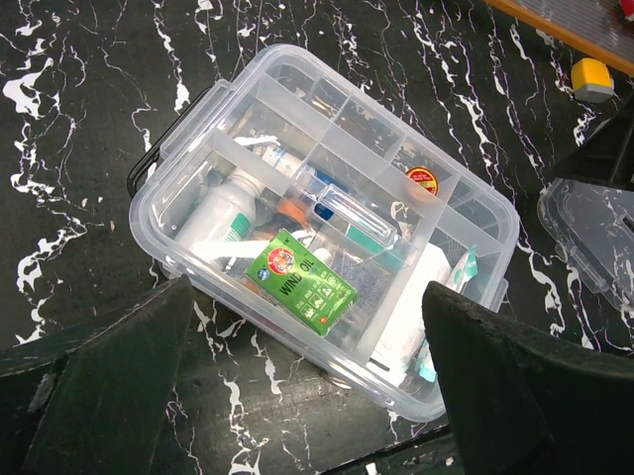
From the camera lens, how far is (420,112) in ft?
1.403

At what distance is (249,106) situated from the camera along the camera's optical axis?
0.781 feet

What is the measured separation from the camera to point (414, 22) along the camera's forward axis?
45.3cm

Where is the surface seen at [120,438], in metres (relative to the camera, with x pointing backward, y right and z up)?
(-0.095, -0.047, -0.049)

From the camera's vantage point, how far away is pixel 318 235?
244 mm

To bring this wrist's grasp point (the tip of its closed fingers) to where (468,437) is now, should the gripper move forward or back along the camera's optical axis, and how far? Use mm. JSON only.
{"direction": "back", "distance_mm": 44}

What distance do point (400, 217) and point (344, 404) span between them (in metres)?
0.174

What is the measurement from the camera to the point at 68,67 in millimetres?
331

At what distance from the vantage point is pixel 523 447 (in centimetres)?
7.9

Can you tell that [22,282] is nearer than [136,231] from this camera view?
No

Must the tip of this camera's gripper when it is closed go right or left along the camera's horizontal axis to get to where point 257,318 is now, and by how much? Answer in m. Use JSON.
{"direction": "left", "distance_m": 0.026}

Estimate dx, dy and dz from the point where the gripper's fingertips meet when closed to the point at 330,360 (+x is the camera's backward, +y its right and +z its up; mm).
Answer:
(-63, 13, -47)

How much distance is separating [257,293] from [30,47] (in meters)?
0.306

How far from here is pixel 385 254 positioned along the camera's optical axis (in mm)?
237

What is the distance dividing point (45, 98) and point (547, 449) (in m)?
0.396

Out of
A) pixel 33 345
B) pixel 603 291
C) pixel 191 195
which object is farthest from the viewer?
pixel 603 291

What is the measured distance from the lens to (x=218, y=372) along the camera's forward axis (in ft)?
1.011

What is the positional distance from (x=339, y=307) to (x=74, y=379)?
15.5cm

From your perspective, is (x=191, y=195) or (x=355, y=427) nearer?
(x=191, y=195)

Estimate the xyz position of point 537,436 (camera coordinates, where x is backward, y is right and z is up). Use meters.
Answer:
(-0.074, 0.044, -0.038)

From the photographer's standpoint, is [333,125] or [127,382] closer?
[127,382]

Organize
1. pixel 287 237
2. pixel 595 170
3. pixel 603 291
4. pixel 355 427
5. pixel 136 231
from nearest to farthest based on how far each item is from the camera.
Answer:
pixel 136 231 < pixel 287 237 < pixel 355 427 < pixel 595 170 < pixel 603 291

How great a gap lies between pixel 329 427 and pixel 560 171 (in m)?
0.340

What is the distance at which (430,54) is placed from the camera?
44.8cm

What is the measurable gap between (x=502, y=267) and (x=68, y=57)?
0.387 metres

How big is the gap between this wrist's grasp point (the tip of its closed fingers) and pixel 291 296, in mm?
64

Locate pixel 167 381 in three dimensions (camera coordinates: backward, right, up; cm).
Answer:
(-12.6, -4.6, -4.6)
